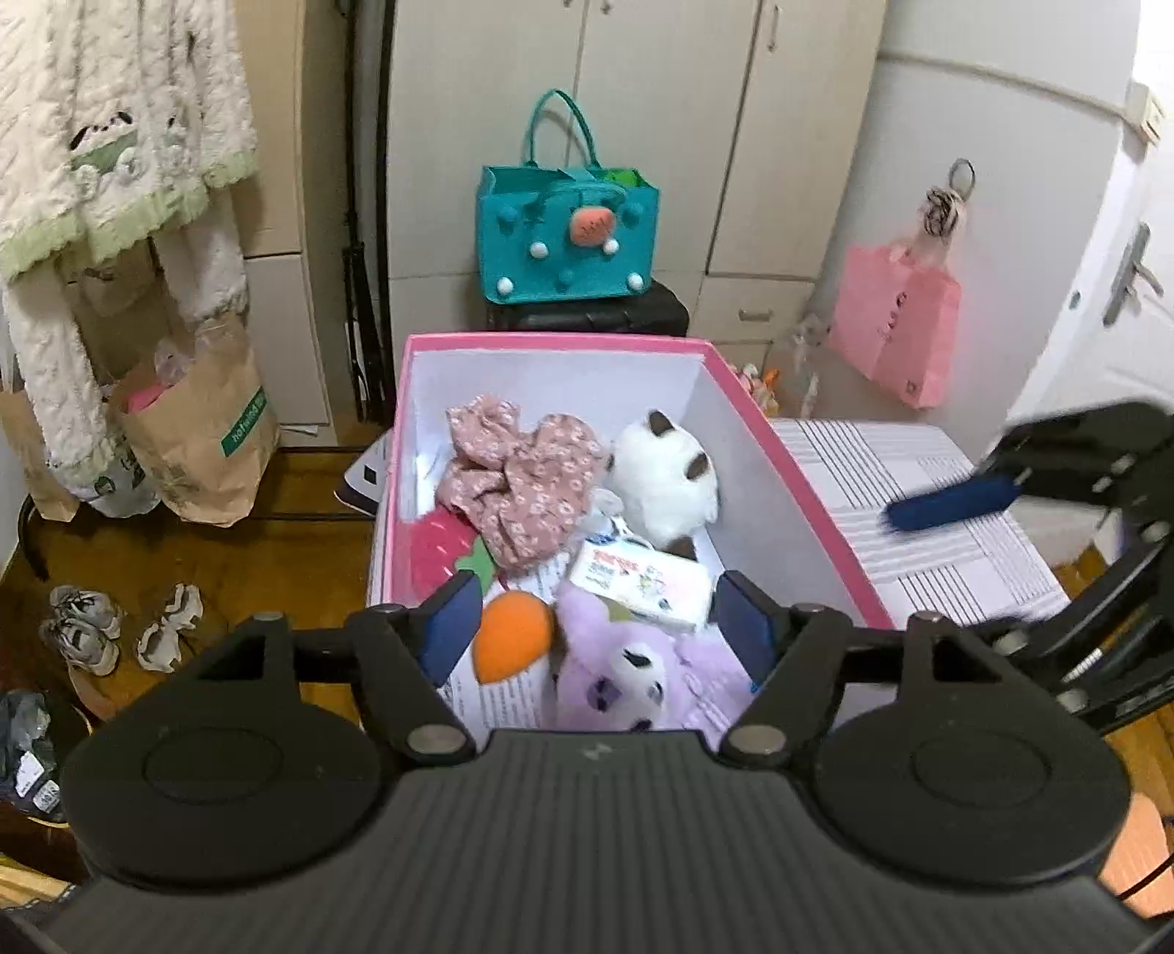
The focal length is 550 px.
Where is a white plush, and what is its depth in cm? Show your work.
Location: (665, 485)
Edge pixels: (611, 446), (714, 522)
Span in the image = √((714 − 611)² + (522 − 446)²) = 128 px
Real span ≈ 8.0 cm
Distance from the camera = focal length × real span / span in the image = 550 × 8.0 / 128 = 34.4 cm
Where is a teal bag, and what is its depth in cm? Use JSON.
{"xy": [569, 235], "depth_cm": 80.3}
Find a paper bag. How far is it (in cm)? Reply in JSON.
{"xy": [199, 434], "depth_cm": 75.4}
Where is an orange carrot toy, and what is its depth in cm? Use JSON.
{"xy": [512, 637], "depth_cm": 25.3}
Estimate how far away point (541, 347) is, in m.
0.334
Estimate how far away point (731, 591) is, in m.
0.135
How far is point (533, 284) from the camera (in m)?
0.849
